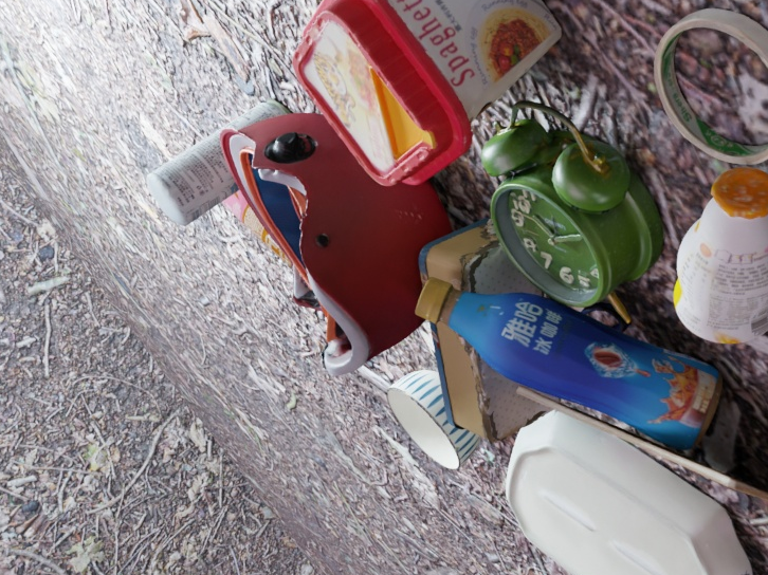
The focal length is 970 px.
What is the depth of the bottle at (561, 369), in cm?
68.7
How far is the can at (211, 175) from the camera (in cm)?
93.4
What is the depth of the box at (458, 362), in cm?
77.8
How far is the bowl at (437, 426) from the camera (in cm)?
106.1
